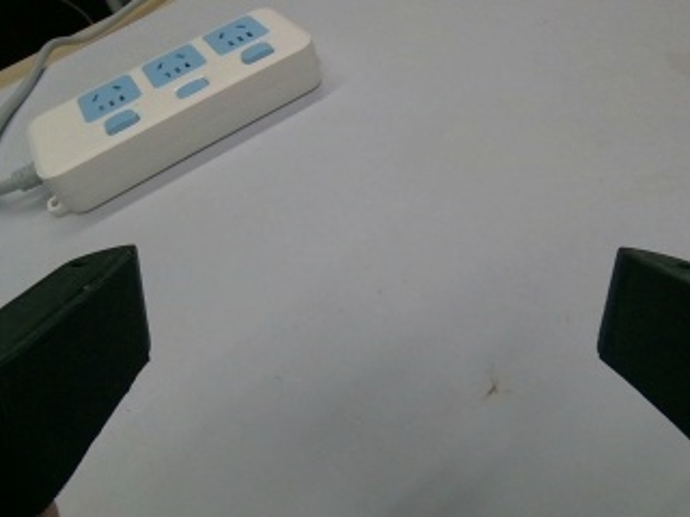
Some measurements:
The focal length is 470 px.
Question: The white power strip, length end to end in meters? Round it. Number only.
Answer: 0.16

Question: distance camera the blue button at 259,48
Answer in meters. Round it. Number only.
Answer: 0.26

